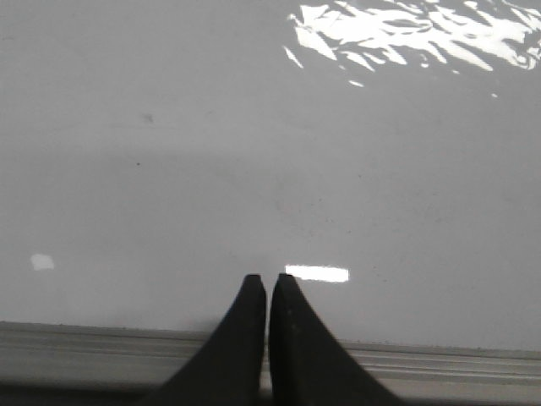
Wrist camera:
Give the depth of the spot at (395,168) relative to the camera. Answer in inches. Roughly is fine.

6in from the camera.

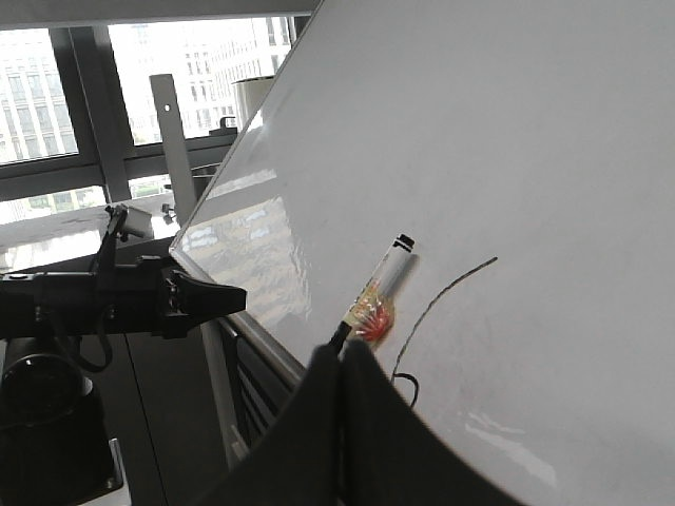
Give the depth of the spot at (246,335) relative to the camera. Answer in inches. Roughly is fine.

22in from the camera.

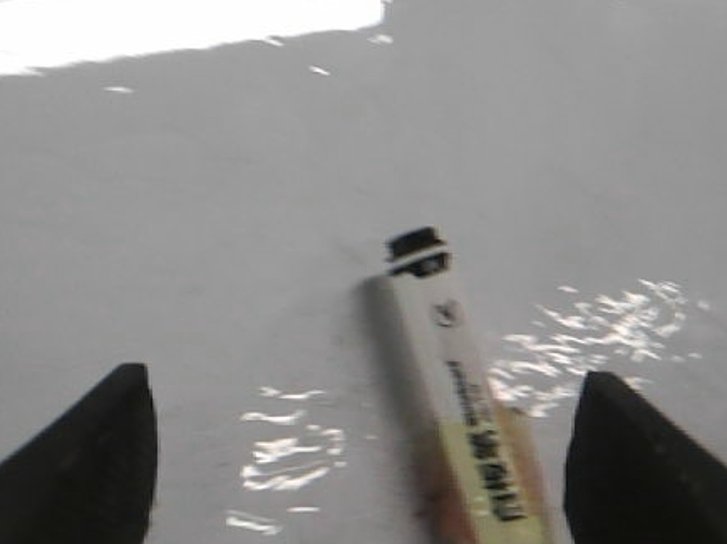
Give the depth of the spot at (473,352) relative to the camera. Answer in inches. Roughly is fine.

8in from the camera.

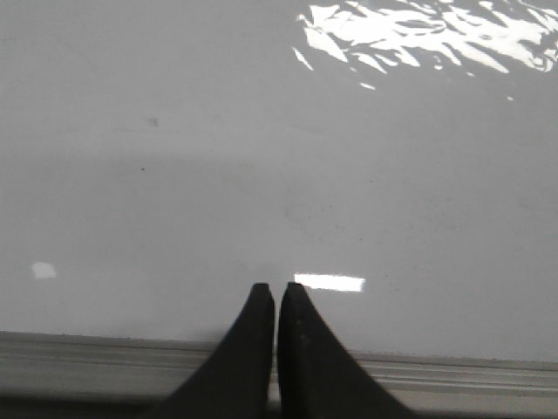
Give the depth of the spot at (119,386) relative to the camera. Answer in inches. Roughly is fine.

6in from the camera.

